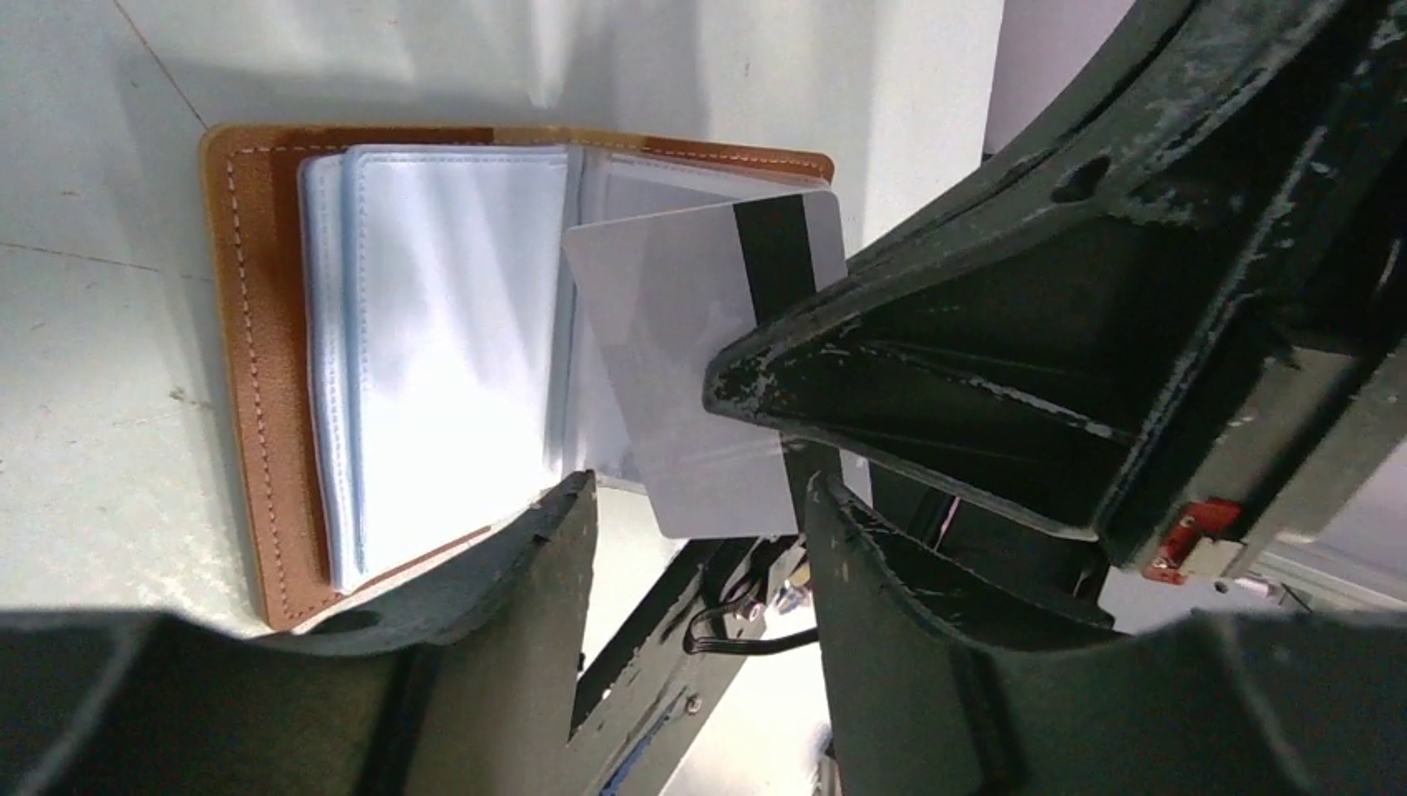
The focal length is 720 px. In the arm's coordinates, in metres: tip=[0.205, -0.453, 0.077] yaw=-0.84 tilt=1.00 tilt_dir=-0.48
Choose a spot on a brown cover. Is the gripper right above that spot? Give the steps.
Brown cover: at (251, 153)
Where the gripper would land: (491, 398)
Error right in the image ≈ -0.039 m
Error up in the image ≈ 0.069 m
Image right, in the arm's axes = (cos(yaw), sin(yaw)) = (cos(-0.84), sin(-0.84)) = (0.667, -0.745)
Image up, in the arm's axes = (-sin(yaw), cos(yaw)) = (0.745, 0.667)
Move = error right * image right + error up * image up = -0.039 * (0.667, -0.745) + 0.069 * (0.745, 0.667) = (0.025, 0.075) m
Target = tip + move = (0.205, -0.453) + (0.025, 0.075) = (0.230, -0.378) m
Distance to move = sqrt(0.025^2 + 0.075^2) = 0.079 m
Lined up (within 0.02 m)? 0.079 >= 0.02, so no
